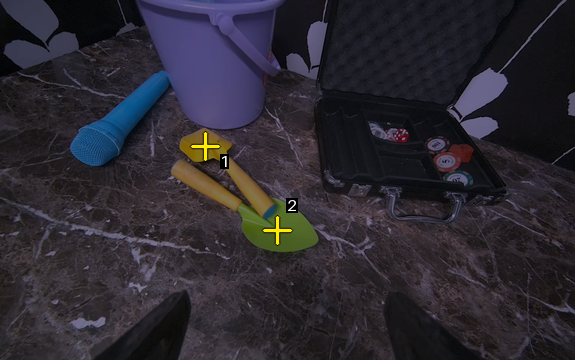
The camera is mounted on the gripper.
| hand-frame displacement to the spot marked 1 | 12.2cm to the left, then 0.1cm up, then 23.2cm forward |
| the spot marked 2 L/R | left |
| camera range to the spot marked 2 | 26.7cm |
